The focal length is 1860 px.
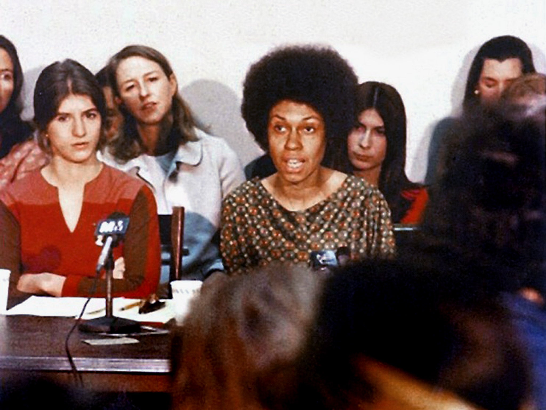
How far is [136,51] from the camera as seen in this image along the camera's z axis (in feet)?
20.8

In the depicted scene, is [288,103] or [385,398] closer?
[385,398]

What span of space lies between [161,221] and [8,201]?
1.90ft

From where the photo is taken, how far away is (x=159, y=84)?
6328 mm

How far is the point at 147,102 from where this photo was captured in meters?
6.33

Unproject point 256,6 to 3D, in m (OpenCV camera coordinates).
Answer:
(-0.06, -0.67, 6.29)

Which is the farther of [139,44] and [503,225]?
[139,44]

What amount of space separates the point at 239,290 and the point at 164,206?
498 centimetres

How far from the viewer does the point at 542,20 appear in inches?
242

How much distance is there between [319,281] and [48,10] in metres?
5.24

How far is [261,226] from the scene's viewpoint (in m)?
6.22

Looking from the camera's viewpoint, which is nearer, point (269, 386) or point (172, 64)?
point (269, 386)

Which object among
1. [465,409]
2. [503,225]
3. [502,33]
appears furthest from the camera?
[502,33]

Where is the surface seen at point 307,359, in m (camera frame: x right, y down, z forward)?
(0.02, 0.10, 1.23)

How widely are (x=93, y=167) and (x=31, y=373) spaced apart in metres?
4.53

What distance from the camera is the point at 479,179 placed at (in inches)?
152

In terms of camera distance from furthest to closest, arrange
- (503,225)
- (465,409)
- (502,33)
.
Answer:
(502,33) > (503,225) > (465,409)

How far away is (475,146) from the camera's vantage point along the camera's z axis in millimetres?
4082

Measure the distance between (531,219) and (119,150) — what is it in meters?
2.67

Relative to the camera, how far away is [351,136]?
20.5 feet

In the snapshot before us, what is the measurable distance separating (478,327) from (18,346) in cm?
334

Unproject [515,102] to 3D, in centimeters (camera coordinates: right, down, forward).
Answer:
(75, -32, 579)

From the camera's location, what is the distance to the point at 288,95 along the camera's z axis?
620 centimetres
